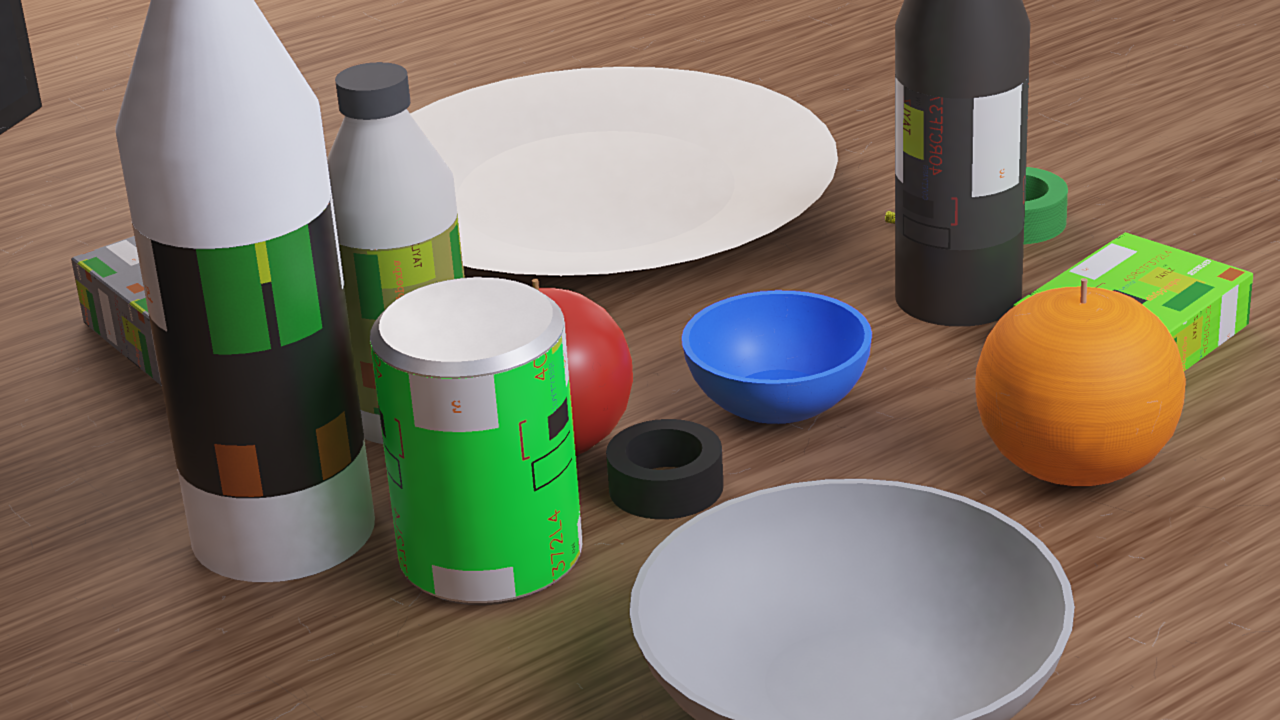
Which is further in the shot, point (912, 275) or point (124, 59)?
point (124, 59)

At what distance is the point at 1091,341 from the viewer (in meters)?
0.906

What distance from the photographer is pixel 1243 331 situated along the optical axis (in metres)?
1.051

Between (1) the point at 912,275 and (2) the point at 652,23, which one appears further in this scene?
(2) the point at 652,23

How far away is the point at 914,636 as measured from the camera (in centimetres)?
85.9

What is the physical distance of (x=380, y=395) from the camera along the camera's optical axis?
0.872 metres

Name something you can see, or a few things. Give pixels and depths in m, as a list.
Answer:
- plate (623,167): 1.233 m

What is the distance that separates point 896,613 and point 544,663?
0.134m

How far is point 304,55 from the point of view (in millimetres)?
1409

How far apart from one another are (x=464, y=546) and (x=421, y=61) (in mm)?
572

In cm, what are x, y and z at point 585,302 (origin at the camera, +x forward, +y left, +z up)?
(97.2, 2.3, 2.4)

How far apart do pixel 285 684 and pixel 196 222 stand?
0.176 meters

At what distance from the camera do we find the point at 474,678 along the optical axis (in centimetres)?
85.8

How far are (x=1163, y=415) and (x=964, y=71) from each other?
0.614 feet

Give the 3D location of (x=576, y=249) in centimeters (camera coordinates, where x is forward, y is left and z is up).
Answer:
(115.1, 3.2, 5.5)

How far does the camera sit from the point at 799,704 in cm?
82.8

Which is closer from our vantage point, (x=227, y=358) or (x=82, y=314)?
(x=227, y=358)

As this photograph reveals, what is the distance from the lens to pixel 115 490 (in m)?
0.986
